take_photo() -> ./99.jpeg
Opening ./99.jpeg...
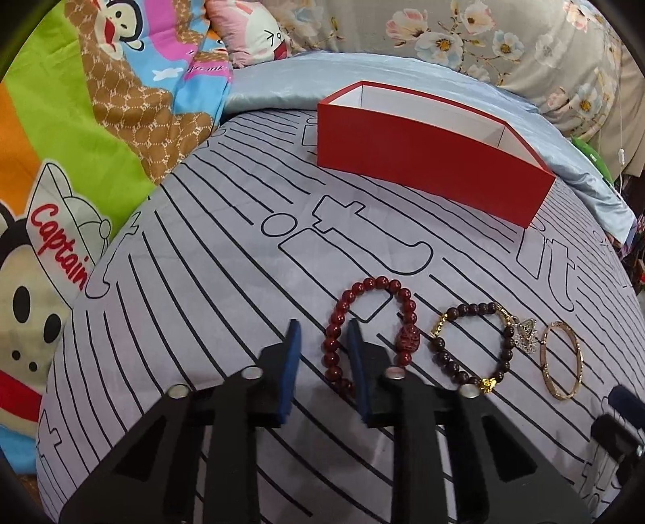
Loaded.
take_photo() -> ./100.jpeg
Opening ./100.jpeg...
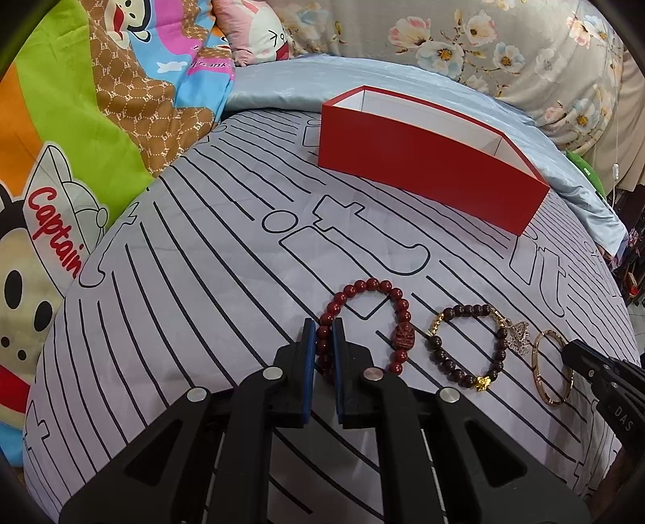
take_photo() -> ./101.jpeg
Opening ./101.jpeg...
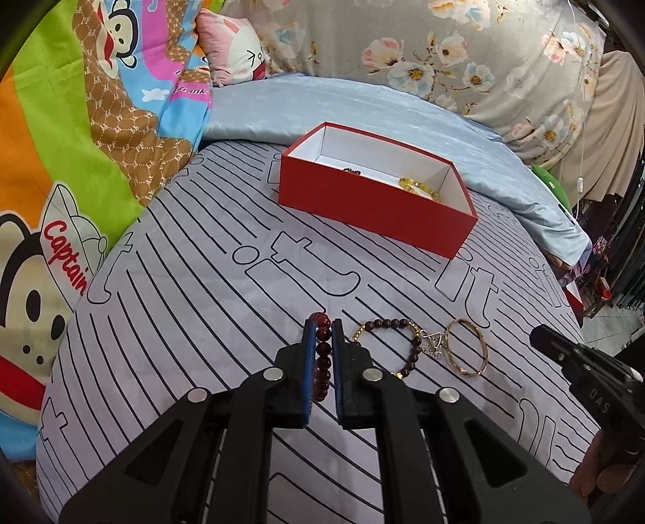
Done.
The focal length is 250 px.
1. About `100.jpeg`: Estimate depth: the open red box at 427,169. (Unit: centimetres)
19.6 centimetres.
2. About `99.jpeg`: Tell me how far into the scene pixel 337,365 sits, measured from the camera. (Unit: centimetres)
11.4 centimetres.
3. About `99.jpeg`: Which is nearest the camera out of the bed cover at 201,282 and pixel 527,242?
The bed cover at 201,282.
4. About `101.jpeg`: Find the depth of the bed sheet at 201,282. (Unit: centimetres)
19.9 centimetres.
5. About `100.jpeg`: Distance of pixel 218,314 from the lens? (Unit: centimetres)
12.6 centimetres.
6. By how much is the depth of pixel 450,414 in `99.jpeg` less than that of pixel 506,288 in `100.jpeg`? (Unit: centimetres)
9.4 centimetres.
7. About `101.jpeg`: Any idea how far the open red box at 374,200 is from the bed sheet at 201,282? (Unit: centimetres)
19.0 centimetres.
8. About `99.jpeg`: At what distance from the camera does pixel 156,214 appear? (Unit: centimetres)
18.4 centimetres.
